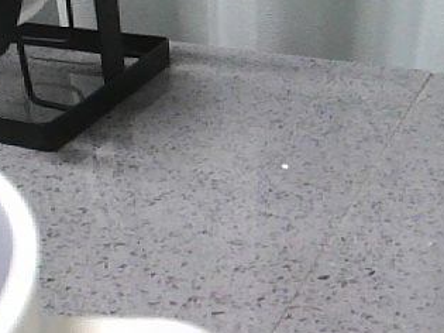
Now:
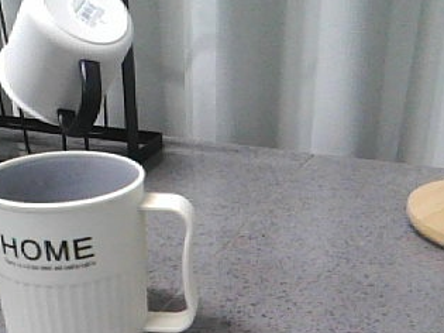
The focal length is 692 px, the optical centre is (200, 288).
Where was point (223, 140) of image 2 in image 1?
[269, 49]
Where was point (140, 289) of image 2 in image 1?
out of view
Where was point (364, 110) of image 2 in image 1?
out of view
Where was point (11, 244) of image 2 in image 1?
out of view
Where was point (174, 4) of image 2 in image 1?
out of view
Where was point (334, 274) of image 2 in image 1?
out of view
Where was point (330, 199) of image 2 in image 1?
out of view
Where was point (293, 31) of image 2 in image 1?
out of view
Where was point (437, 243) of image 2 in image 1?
out of view
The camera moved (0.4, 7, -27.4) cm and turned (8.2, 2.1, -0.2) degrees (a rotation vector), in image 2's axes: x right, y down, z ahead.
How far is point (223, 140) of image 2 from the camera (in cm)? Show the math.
In image 1: (269, 49)
Lens distortion: small
Without the rotation = (269, 49) rotated by (-8.2, -2.1, 0.2) degrees = (242, 156)
Shift in x = 242 − 223 = 19 px
Pixels from centre = 242 − 200 = 42 px
Depth = (focal length × move right − pixels from centre × move ahead) / shift = (692 × 0.4 − 42 × (-27.4)) / 19 = (276.8 − (-1150.8)) / 19 = 1427.6 / 19 = 75.1 cm
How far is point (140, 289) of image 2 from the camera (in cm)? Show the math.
In image 1: out of view, so can't triangulate
Depth ≈ 36.3 cm
